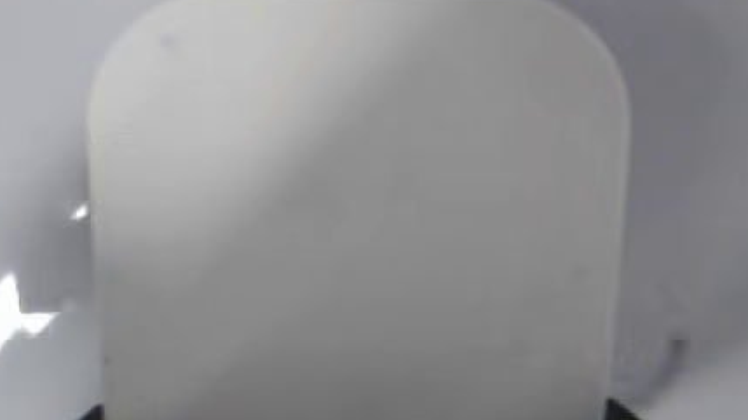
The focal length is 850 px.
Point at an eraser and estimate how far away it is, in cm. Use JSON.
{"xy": [356, 366], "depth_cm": 10.4}
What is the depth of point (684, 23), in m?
0.13
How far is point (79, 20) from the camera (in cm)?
13.1
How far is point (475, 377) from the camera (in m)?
0.10
